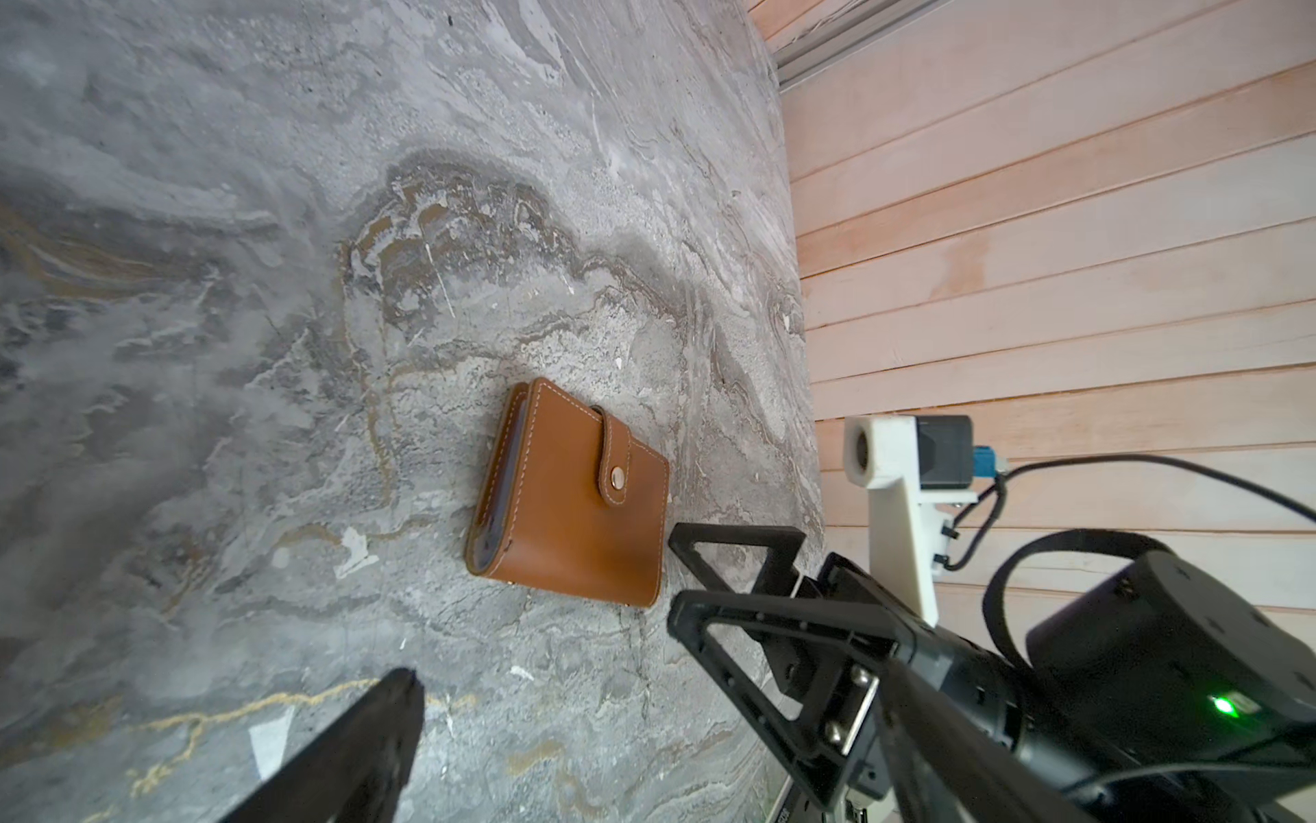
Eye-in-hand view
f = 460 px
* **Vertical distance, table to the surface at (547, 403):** 0.8 in
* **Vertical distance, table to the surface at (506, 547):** 0.8 in
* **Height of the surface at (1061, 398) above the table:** 9.4 in
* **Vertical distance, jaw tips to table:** 3.9 in
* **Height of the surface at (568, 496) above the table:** 0.8 in
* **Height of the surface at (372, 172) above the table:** 0.0 in
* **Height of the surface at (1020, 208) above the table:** 8.7 in
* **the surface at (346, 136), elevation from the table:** 0.0 in
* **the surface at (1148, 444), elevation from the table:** 11.8 in
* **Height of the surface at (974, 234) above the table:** 7.0 in
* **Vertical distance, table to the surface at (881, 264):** 3.2 in
